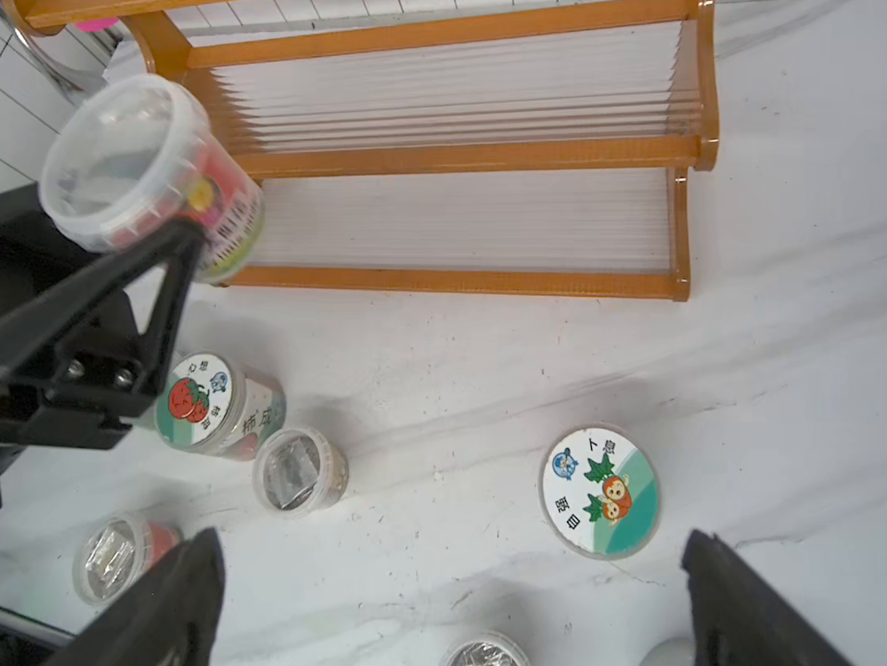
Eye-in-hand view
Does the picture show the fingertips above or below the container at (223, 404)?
below
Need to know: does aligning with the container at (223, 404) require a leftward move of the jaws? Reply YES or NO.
YES
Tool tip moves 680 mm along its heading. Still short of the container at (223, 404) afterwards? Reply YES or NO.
NO
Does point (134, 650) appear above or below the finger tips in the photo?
below
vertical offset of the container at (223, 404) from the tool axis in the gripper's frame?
219 mm down
